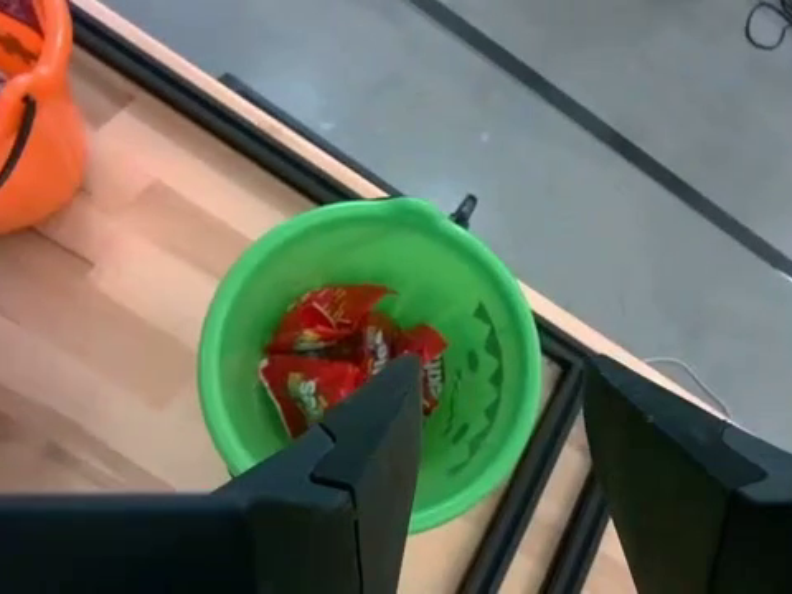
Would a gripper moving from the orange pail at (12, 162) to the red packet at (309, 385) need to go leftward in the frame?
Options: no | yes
no

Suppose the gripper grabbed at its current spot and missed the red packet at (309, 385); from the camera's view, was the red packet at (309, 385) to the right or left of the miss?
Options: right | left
left

